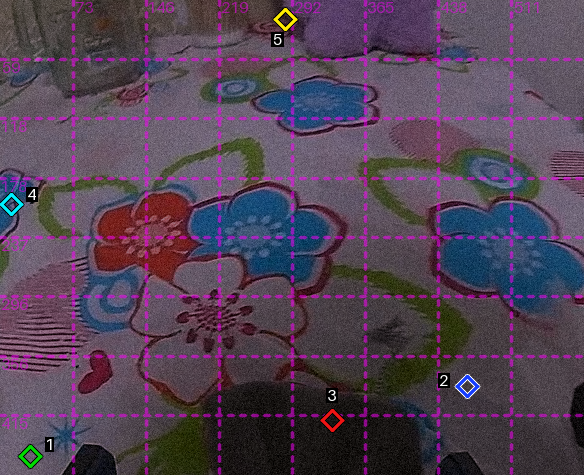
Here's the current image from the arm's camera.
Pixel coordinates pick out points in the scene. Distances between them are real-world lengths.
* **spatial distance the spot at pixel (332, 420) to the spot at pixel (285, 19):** 0.485 meters
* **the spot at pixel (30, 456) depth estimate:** 0.141 meters
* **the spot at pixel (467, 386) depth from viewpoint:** 0.155 meters
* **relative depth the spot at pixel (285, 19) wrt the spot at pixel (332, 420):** 0.394 meters
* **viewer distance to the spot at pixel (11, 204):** 0.261 meters
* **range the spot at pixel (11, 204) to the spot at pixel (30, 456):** 0.171 meters
